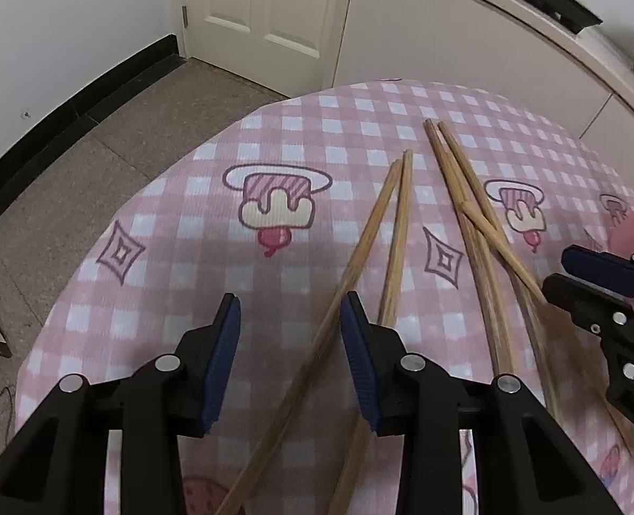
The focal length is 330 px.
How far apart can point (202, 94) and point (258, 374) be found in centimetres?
131.9

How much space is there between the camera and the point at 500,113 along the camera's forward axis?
0.22 m

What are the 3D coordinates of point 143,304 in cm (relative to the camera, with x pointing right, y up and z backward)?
(-7.1, -2.1, -12.3)

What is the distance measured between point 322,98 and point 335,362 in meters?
0.16

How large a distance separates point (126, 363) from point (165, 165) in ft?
3.37

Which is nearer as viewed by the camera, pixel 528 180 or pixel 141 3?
pixel 528 180

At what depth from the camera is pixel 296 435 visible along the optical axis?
111 millimetres

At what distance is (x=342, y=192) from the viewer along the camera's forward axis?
16.2 cm

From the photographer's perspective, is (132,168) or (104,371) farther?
(132,168)

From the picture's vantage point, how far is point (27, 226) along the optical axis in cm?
80.1

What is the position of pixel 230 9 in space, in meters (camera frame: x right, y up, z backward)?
(-0.312, 0.925, -0.954)

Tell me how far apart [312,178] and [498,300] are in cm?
11.3

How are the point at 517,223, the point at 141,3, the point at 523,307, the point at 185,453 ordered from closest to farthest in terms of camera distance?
the point at 185,453 < the point at 523,307 < the point at 517,223 < the point at 141,3

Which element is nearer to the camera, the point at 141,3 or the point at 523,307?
the point at 523,307

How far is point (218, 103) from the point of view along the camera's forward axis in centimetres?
113.9

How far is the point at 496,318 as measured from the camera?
14.2 centimetres

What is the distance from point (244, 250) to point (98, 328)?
2.89 inches

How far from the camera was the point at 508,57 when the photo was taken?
0.30 m

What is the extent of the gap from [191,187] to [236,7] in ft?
3.93

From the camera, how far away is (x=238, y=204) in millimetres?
151

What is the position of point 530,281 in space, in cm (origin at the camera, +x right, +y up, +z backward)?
(11.4, -1.6, -15.0)

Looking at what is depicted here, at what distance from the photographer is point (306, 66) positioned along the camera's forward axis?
1033 millimetres

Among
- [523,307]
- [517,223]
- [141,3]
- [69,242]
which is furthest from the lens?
[141,3]
